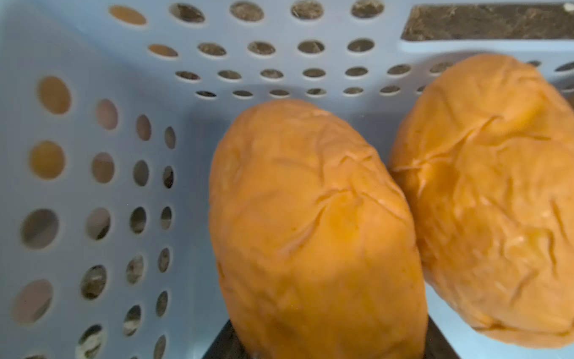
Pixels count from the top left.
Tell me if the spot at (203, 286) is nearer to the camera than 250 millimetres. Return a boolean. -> true
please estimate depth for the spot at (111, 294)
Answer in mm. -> The depth is 92 millimetres.
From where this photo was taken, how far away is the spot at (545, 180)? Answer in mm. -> The camera is 61 millimetres from the spot at (545, 180).
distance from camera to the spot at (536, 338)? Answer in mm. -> Depth: 75 millimetres.
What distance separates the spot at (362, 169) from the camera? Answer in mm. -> Somewhere near 72 millimetres.
